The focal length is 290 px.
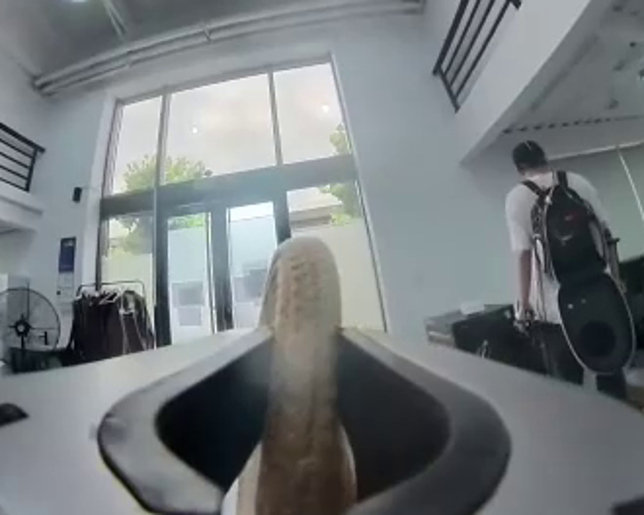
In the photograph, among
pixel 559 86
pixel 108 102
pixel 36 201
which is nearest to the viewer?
pixel 559 86

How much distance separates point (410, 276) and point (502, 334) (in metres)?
1.076

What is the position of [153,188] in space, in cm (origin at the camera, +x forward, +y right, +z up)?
(346.4, -223.9, 84.0)

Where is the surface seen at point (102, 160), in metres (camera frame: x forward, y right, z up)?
(3.443, -3.178, 1.251)

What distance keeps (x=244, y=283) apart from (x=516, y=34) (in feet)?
11.513

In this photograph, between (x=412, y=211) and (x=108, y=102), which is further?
(x=108, y=102)

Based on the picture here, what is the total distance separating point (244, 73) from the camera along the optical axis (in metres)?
3.659

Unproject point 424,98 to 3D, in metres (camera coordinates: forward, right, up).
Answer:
(3.177, 1.305, 1.915)

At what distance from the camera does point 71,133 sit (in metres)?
3.333

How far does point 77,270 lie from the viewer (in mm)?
3072

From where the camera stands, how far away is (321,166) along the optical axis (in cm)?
338.7

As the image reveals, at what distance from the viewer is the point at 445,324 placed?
2.193m

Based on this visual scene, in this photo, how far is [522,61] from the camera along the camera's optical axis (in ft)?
5.282

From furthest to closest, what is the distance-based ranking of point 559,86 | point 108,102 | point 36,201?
point 108,102
point 36,201
point 559,86

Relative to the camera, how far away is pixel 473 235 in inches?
117.95

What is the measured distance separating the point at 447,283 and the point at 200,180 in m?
3.135

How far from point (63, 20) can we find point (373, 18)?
197.66 inches

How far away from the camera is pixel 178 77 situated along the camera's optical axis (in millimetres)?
3548

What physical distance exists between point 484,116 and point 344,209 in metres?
1.794

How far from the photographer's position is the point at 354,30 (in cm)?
337.3

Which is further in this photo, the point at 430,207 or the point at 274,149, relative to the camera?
the point at 274,149

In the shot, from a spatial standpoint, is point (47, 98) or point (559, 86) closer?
point (559, 86)

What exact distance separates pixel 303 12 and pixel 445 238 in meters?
3.428
